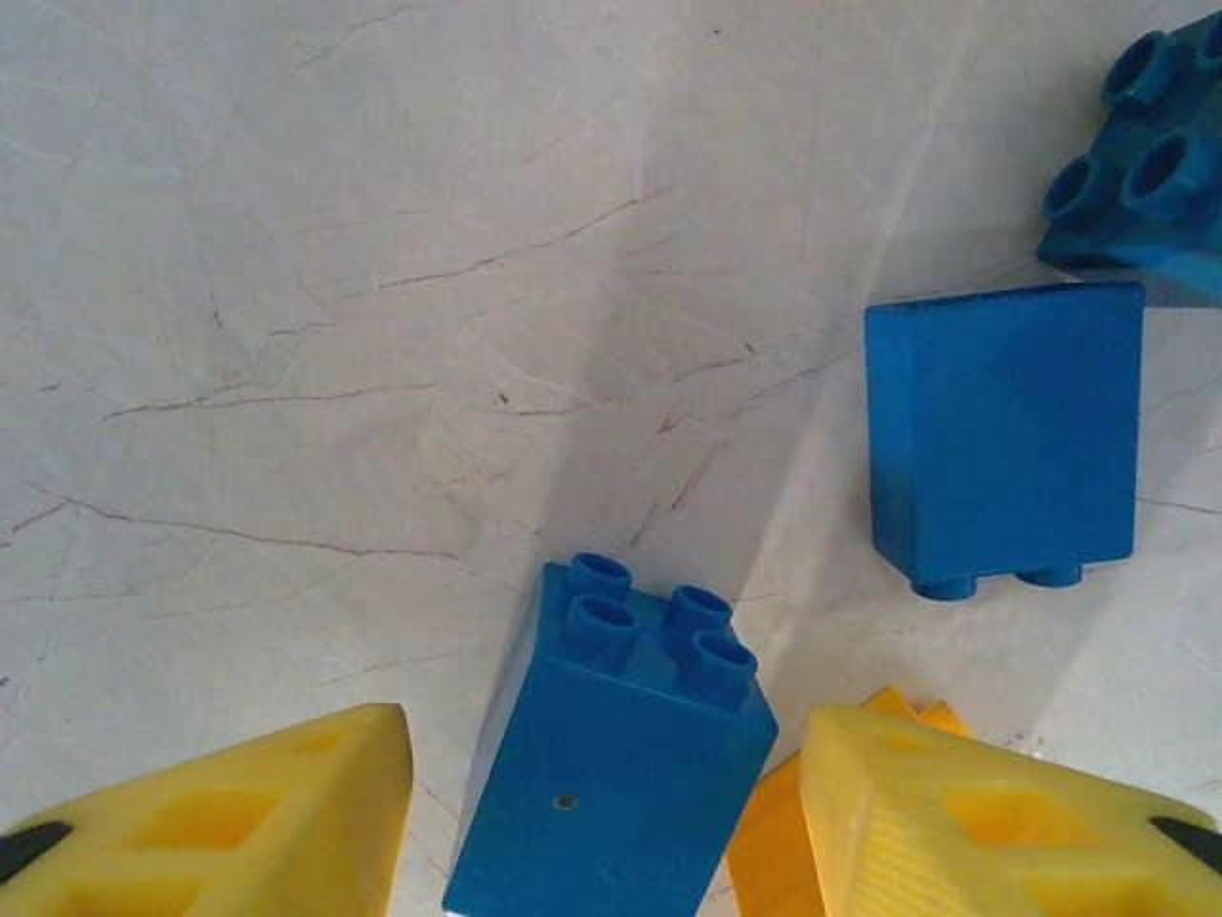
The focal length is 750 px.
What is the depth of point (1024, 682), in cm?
12.5
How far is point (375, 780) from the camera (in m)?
0.080
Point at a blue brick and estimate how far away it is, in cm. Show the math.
Pixel: (1003, 392)
Edges: (1003, 293), (1013, 572)
Apparent size = sqrt((1013 - 1003)**2 + (572 - 293)**2) = 279 px
Physical size ~ 3.8 cm
Depth = focal length * physical size / apparent size = 750 * 3.8 / 279 = 10.2 cm
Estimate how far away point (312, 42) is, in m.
0.100
